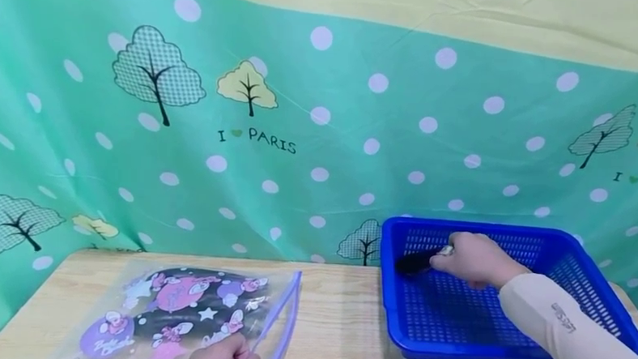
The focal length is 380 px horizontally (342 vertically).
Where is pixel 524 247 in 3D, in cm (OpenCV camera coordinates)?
(37.9, 13.9, 64.8)

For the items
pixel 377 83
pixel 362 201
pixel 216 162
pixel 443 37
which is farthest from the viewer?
pixel 362 201

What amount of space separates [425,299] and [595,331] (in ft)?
0.981

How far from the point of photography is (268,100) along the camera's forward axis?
50.1 centimetres

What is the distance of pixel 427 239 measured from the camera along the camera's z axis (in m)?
0.661

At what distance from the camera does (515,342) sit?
0.531 metres

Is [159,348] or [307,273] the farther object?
[307,273]

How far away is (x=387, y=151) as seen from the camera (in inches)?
22.00

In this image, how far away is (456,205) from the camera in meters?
0.619

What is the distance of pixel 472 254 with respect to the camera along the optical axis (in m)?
0.457

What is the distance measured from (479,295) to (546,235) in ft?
0.562

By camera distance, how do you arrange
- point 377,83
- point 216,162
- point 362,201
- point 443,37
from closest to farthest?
point 443,37 < point 377,83 < point 216,162 < point 362,201

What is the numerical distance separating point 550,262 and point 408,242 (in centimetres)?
25.9

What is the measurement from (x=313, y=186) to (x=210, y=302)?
0.229 meters

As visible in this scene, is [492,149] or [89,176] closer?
[492,149]

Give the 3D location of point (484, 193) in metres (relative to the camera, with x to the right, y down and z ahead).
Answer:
(0.275, 0.025, 0.595)

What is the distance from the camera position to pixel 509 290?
0.386m

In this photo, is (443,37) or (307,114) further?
(307,114)

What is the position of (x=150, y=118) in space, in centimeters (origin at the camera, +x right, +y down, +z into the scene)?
(-20.6, -8.3, 50.9)

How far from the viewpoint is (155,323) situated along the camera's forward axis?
1.744ft

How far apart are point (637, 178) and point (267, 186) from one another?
1.888ft

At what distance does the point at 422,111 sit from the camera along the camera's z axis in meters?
0.510

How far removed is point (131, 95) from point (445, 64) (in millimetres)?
384
